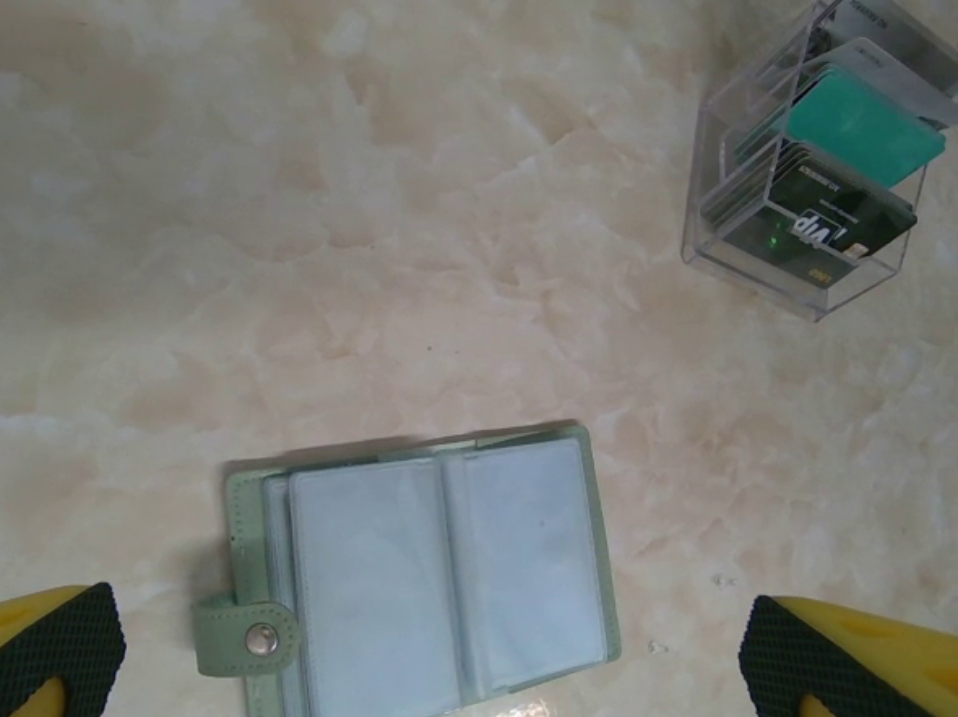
### In the picture, would the grey-green card holder at x=422, y=597 be moved right or left to get to the credit cards at x=851, y=135?
1. left
2. right
2.

### If the robot picked up the credit cards at x=851, y=135 and carried it over to the grey-green card holder at x=422, y=597, would it move up or down in the image?
1. up
2. down
2.

### Will moving the gripper forward by 10 centimeters overshoot the credit cards at x=851, y=135 at the fingertips?
1. Yes
2. No
2.

